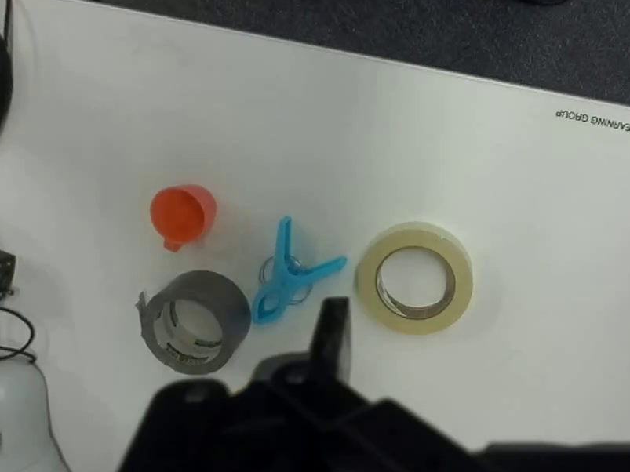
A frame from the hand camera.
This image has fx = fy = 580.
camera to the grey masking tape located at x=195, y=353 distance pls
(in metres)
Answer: 0.64 metres
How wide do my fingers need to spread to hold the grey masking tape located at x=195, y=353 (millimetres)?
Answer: 113 millimetres
